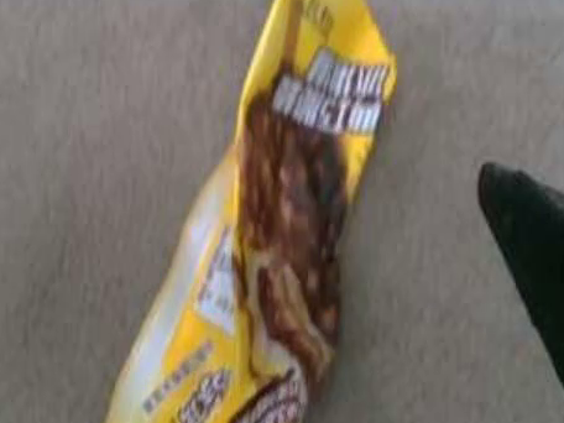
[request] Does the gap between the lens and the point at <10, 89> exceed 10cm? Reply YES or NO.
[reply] YES
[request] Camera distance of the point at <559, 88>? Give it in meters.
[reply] approximately 0.242m
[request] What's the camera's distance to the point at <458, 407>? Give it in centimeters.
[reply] approximately 20.9cm
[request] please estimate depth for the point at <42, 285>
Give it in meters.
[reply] approximately 0.222m
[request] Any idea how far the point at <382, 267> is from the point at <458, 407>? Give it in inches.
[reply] approximately 1.6in
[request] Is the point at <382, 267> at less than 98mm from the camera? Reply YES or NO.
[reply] NO
